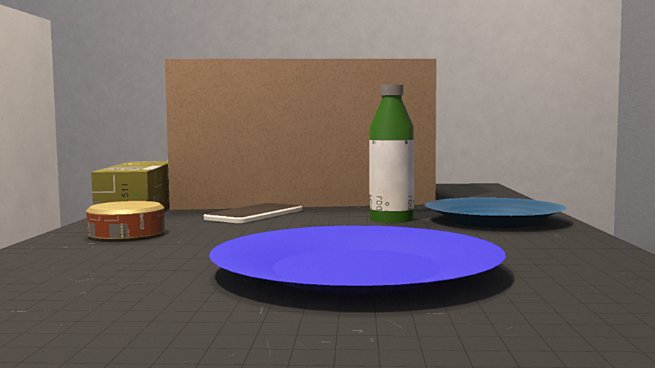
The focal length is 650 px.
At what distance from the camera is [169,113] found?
0.952m

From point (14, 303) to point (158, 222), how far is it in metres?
0.269

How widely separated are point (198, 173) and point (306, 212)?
0.570 ft

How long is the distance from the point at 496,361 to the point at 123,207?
19.53 inches

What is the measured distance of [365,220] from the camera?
84.3 cm

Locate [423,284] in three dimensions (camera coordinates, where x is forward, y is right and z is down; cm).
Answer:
(49.9, 7.3, 7.7)

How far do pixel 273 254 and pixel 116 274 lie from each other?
0.451ft

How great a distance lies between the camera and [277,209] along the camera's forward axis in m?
0.901

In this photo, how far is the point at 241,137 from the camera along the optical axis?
96.5 cm

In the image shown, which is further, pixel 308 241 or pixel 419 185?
pixel 419 185

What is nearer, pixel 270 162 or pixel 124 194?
pixel 124 194

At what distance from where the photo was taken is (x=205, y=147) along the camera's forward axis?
0.961m

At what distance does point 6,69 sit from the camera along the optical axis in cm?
117.1

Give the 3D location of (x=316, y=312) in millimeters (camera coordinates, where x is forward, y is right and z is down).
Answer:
(445, -7, 87)

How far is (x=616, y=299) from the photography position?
47.0 cm

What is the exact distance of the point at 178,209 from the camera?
96.6 cm

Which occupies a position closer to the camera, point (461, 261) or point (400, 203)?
point (461, 261)
